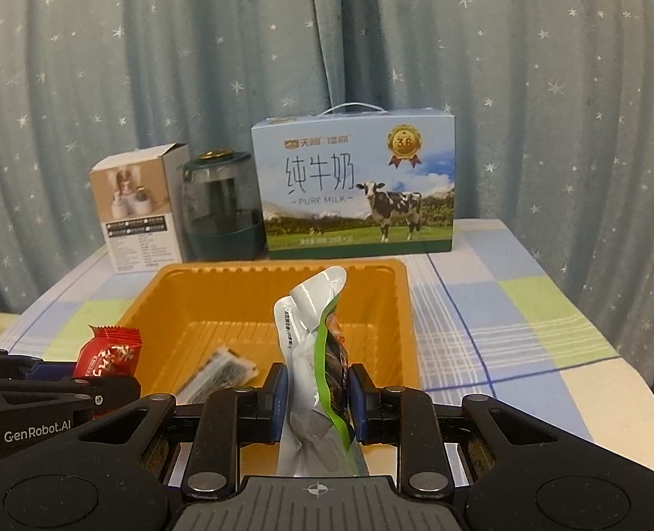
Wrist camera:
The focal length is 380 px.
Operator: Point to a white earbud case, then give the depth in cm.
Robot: I can't find the white earbud case in this picture.
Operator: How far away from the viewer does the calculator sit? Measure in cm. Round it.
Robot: I can't answer that: there isn't a calculator in the photo.
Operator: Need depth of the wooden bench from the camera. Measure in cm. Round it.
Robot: There isn't a wooden bench in this view.
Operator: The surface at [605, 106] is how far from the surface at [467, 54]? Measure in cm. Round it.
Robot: about 38 cm
